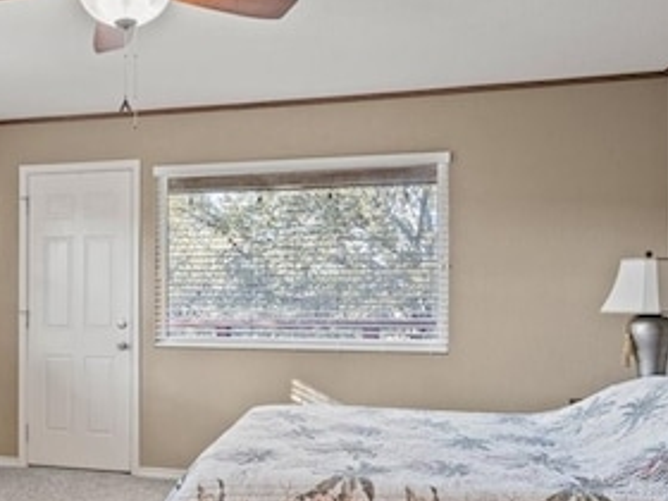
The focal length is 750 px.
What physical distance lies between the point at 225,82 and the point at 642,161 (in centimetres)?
230

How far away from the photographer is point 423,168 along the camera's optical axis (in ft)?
15.3

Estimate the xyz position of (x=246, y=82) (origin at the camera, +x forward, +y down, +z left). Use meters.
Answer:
(4.30, -0.95, 0.51)

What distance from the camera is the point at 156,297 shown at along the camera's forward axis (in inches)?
187

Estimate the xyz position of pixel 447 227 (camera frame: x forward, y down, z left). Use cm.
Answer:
(464, -12, -61)

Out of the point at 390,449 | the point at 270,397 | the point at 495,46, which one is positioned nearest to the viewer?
the point at 390,449

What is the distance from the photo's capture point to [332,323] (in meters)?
4.67

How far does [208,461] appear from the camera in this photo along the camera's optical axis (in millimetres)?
2408

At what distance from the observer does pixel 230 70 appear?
405 cm

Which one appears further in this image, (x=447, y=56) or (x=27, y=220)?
(x=27, y=220)

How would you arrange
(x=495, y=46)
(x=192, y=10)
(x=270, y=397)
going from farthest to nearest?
(x=270, y=397), (x=495, y=46), (x=192, y=10)

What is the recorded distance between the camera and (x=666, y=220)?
4.56 metres

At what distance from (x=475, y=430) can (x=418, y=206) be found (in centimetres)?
180

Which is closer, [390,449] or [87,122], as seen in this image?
[390,449]

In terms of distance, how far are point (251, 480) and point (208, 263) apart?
268 centimetres

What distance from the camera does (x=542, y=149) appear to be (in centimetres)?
463

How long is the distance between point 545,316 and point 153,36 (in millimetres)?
2661

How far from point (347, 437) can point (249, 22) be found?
1.83m

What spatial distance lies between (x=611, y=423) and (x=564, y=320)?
1.72m

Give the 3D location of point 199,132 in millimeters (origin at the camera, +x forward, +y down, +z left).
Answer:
(4802, -760, 881)

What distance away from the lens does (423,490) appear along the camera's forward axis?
85.6 inches

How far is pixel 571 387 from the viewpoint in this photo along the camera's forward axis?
14.9 feet

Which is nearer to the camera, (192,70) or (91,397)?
(192,70)
